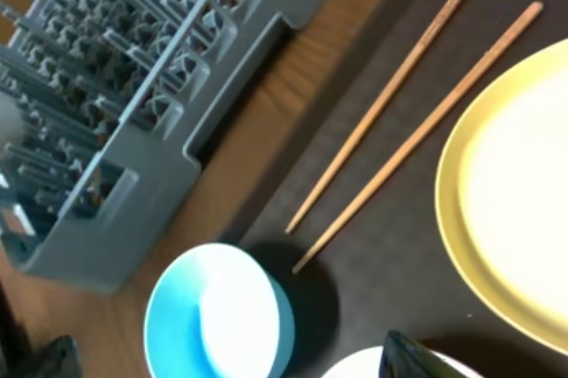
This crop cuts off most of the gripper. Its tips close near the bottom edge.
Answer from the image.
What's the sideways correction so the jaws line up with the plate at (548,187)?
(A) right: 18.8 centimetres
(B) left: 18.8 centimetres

A

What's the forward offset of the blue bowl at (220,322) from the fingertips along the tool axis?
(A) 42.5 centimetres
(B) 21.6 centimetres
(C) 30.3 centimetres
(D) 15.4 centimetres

B

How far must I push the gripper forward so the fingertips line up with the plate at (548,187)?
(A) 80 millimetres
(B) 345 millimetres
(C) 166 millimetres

C

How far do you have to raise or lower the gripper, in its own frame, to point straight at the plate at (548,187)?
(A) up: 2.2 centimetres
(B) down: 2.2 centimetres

B

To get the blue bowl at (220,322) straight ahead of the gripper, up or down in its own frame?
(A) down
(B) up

A

